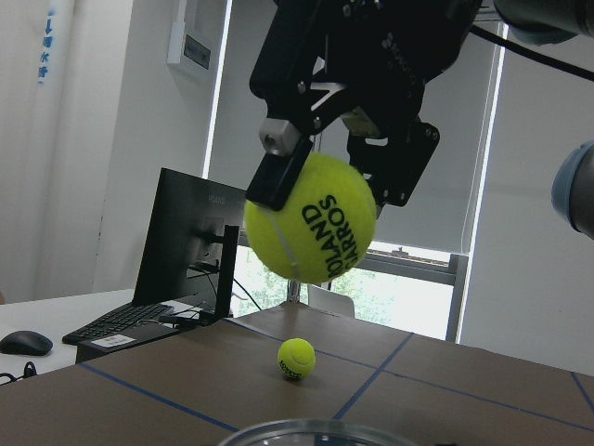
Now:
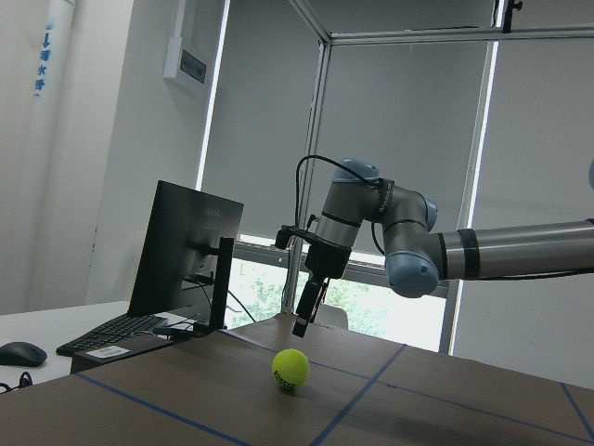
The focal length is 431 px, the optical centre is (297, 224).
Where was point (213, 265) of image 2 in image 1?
[218, 253]
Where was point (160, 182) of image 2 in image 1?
[163, 170]
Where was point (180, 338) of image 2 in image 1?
[186, 327]
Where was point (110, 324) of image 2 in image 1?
[116, 313]
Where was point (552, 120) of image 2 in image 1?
[564, 104]
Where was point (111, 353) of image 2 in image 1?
[116, 342]
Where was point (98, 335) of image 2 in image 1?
[104, 324]
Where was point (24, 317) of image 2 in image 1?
[30, 305]
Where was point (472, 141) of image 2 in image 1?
[481, 126]
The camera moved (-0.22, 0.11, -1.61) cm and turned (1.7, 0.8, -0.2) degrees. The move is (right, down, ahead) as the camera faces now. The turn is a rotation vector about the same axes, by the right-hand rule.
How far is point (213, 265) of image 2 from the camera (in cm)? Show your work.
Same point in image 1: (218, 253)
Lens distortion: small
Without the rotation = (218, 253) rotated by (-1.7, -0.8, 0.2) degrees = (211, 266)
Disparity in x = 211 - 213 = -2 px, too small to triangulate
Estimated depth: about 126.1 cm
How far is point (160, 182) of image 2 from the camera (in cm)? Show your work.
Same point in image 1: (163, 170)
Lens distortion: small
Without the rotation = (163, 170) rotated by (-1.7, -0.8, 0.2) degrees = (157, 182)
Disparity in x = 157 - 160 = -3 px, too small to triangulate
Estimated depth: about 95.5 cm
